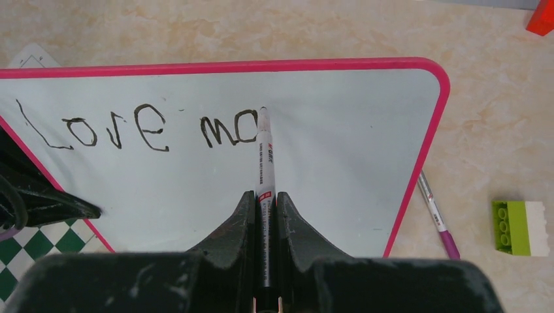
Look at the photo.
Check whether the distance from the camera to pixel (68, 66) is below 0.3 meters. No.
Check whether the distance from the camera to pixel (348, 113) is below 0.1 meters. No.
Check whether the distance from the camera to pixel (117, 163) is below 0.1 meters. No.
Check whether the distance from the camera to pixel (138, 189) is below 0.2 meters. No.
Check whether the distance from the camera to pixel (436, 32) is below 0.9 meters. Yes.
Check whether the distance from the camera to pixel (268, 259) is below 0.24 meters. Yes.
